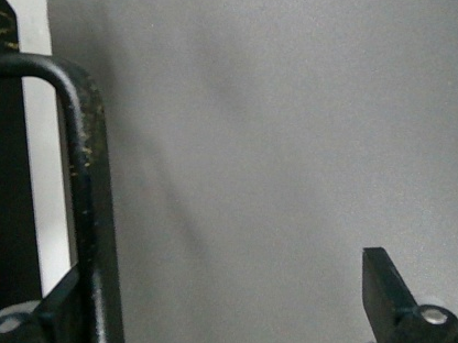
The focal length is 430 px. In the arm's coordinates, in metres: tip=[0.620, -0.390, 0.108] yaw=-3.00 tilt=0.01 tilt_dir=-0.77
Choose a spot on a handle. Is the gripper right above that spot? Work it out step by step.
Handle: pixel (76, 177)
Where the gripper would land: (252, 196)
Offset right in the image ≈ -0.040 m
Offset up in the image ≈ 0.049 m
Image right, in the arm's axes = (cos(yaw), sin(yaw)) = (cos(-3.00), sin(-3.00)) = (-0.990, -0.141)
Image up, in the arm's axes = (-sin(yaw), cos(yaw)) = (0.141, -0.990)
Move = offset right · image right + offset up · image up = -0.040 · (-0.990, -0.141) + 0.049 · (0.141, -0.990) = (0.047, -0.043) m
Target = tip + move = (0.620, -0.390) + (0.047, -0.043) = (0.667, -0.433) m
Distance to move = √(0.047² + (-0.043)²) = 0.064 m
Lined up (within 0.02 m)? 0.064 ≥ 0.02, so no
